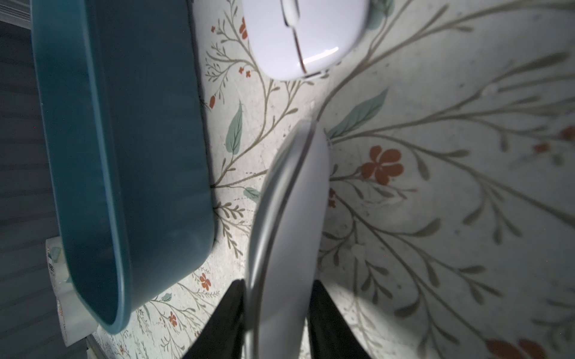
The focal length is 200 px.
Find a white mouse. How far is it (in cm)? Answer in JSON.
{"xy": [304, 34], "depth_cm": 7.9}
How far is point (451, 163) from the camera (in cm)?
7.2
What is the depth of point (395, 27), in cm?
7.7
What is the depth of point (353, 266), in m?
0.10
